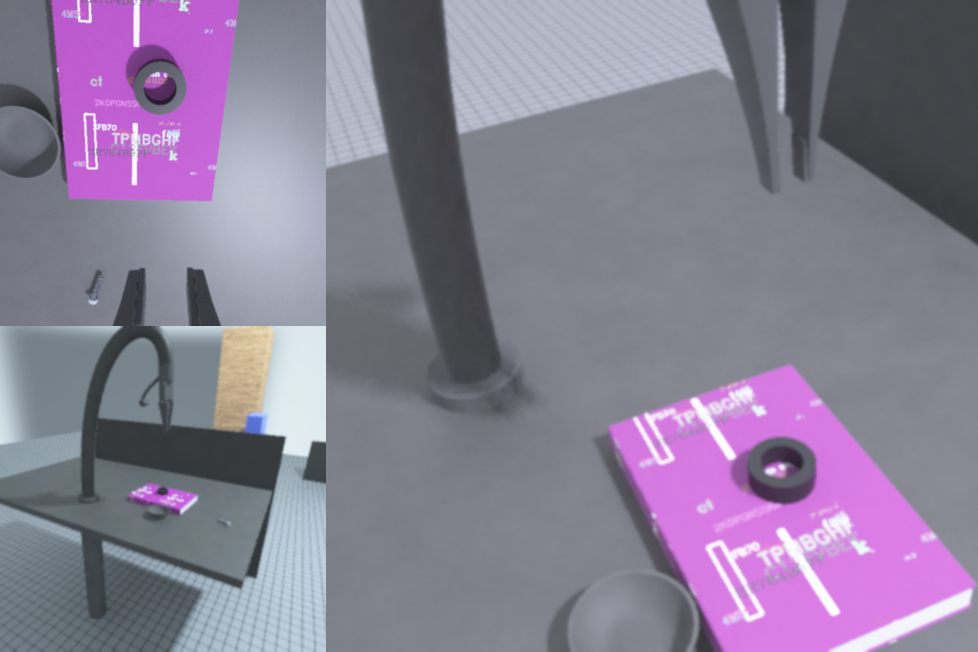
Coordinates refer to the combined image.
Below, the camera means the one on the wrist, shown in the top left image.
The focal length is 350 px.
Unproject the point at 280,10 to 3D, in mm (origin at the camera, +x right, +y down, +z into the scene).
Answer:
(118, -153, 355)

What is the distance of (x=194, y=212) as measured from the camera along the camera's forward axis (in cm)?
45.5

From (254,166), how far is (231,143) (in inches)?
1.80

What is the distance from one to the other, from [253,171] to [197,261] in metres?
0.157

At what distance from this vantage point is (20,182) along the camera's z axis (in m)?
0.425

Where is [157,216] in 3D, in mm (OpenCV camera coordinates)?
(-7, 70, 454)

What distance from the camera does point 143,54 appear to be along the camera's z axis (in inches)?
13.56

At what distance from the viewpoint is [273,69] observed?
1.244 feet

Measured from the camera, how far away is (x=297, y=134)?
0.413 meters

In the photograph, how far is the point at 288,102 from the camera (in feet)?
1.299

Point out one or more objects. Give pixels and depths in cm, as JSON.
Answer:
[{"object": "book", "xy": [107, 64], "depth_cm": 34.7}, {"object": "bowl", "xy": [19, 143], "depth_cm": 39.9}, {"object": "bolt", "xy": [94, 293], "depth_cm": 49.4}]

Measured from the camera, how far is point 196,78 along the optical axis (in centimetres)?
35.6

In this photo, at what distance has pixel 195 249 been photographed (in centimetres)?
48.1
